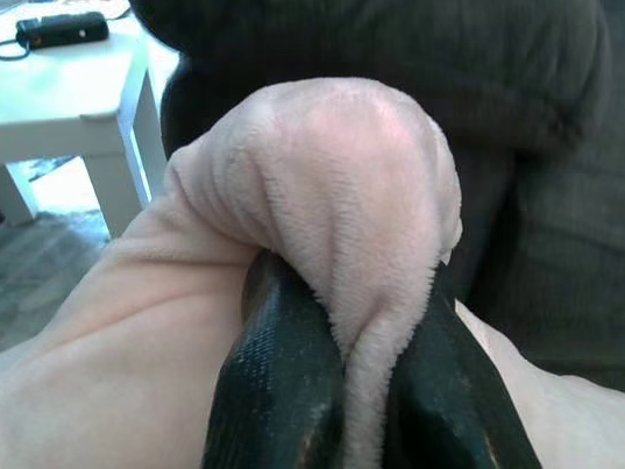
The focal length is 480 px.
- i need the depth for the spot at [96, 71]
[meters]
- The depth is 0.593 meters.
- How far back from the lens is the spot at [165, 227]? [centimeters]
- Around 11.3 centimeters.
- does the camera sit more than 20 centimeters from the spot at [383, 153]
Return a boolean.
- False
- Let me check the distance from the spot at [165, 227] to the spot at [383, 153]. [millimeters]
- Straight line: 67 millimeters.
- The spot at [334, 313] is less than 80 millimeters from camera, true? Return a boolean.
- True
